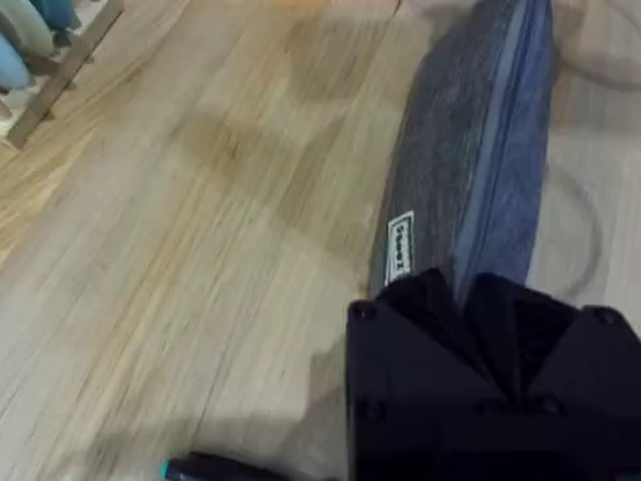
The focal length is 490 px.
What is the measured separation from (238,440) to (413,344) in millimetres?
147

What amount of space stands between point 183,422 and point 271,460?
1.84 inches

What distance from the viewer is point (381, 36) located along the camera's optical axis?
0.348 metres

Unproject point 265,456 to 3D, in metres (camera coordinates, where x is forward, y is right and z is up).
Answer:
(0.236, -0.027, -0.104)

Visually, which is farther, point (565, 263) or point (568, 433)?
point (565, 263)

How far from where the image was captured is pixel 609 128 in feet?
1.071

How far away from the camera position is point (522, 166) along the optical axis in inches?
8.35

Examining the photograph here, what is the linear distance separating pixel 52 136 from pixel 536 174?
27.5 cm

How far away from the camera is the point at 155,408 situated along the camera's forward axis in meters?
0.242

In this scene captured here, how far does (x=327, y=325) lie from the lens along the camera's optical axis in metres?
0.263

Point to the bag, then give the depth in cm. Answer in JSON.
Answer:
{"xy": [474, 148], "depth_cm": 20.6}

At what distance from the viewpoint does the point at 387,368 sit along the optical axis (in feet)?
0.387

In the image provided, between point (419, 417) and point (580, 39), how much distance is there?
36.2 centimetres

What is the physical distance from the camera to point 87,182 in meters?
0.289

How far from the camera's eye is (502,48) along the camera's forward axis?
8.34 inches

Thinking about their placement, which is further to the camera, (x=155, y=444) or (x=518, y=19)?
(x=155, y=444)

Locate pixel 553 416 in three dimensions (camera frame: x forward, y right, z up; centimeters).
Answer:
(9.7, 4.7, -3.6)
